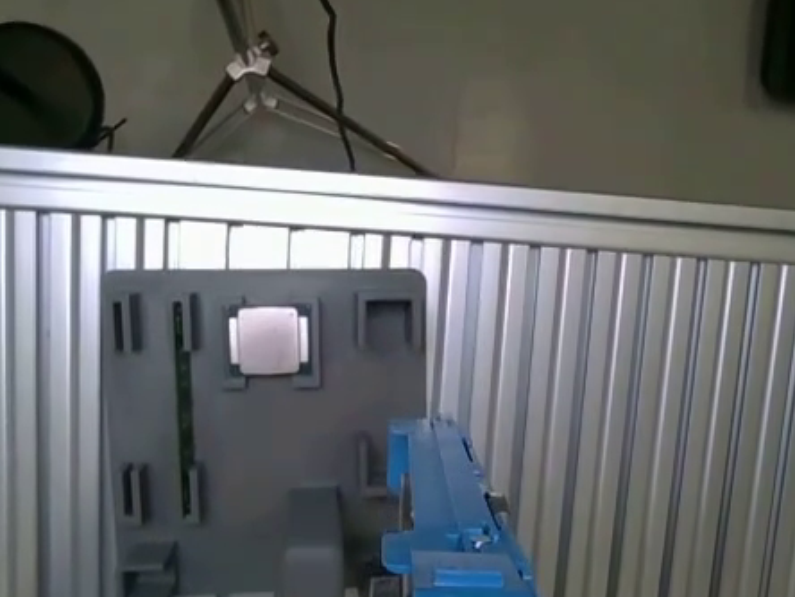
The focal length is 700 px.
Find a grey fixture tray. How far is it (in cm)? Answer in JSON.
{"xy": [256, 386], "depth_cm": 45.6}
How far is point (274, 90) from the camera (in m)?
1.114
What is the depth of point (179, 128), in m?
1.220
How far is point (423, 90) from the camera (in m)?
1.251
